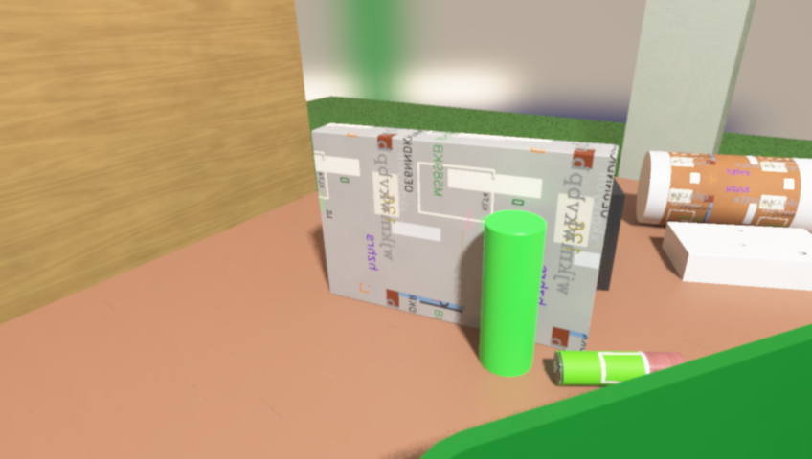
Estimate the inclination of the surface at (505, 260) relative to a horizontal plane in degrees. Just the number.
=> 90
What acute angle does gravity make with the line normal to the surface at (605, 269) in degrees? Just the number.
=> 90
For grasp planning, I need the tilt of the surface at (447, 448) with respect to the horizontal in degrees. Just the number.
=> 0
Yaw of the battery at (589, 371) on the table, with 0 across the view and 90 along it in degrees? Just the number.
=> 3
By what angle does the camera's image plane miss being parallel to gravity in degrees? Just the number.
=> 25
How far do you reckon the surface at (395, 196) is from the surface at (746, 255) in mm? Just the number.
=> 256
